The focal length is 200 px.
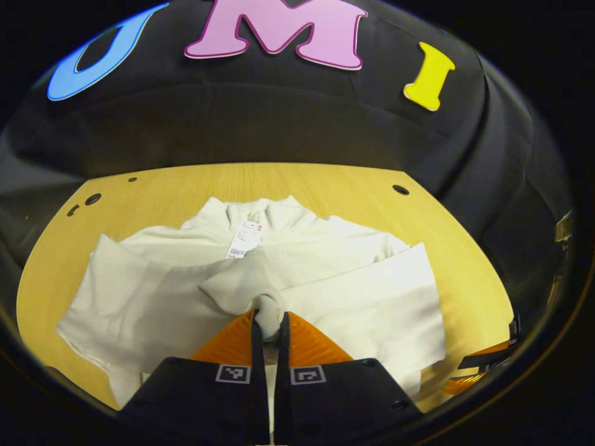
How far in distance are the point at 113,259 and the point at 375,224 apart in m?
0.442

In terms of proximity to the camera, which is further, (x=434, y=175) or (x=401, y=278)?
(x=434, y=175)

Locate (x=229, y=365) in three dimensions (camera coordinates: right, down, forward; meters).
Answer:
(-0.027, 0.069, 0.060)

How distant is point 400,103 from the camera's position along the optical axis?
37.6cm

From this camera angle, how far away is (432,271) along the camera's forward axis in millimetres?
290

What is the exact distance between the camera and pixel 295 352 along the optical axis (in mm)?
82

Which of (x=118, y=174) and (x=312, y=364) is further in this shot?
(x=118, y=174)

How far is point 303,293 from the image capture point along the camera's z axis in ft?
0.740

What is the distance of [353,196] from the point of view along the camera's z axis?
44.2cm

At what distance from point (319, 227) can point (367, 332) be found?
201mm

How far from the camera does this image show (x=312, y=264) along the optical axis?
271 mm

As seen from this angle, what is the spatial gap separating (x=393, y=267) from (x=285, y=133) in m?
0.394

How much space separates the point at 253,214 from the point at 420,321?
12.75 inches

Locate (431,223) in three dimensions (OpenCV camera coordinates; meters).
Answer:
(0.332, 0.000, 0.410)

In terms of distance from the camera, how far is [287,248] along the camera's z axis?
0.949 feet

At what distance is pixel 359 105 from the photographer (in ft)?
1.235

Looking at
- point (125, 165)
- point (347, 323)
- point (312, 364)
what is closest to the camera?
point (312, 364)

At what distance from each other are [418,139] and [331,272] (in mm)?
550

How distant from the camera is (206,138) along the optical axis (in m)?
0.395

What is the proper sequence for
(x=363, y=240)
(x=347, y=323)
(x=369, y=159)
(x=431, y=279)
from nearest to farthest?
(x=347, y=323)
(x=431, y=279)
(x=363, y=240)
(x=369, y=159)

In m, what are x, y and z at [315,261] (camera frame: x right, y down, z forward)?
(0.027, 0.062, 0.277)

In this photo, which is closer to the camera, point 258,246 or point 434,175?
point 258,246

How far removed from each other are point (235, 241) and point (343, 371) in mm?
257
